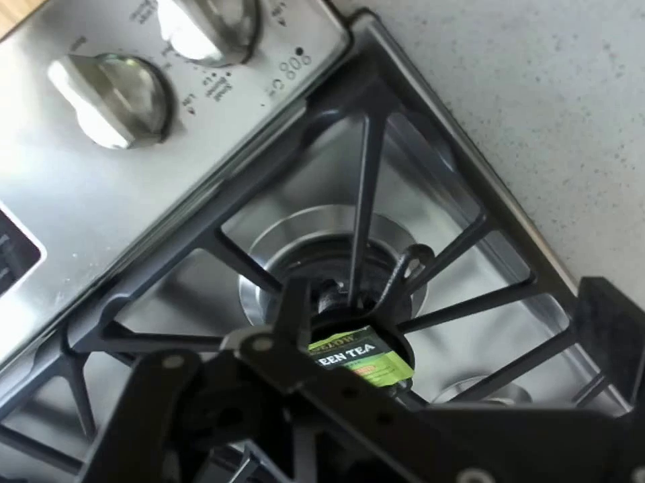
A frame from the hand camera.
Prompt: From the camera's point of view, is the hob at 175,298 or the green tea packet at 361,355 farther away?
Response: The hob.

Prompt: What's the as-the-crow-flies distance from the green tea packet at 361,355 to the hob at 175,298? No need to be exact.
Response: 17 cm.

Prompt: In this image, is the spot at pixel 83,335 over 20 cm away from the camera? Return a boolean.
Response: True

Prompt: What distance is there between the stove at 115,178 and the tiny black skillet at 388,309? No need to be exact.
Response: 18 cm.

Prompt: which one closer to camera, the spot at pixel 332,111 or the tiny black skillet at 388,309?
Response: The spot at pixel 332,111.

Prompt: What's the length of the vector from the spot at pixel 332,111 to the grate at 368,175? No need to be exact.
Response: 4 cm.

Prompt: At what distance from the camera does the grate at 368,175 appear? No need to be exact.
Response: 28 cm.

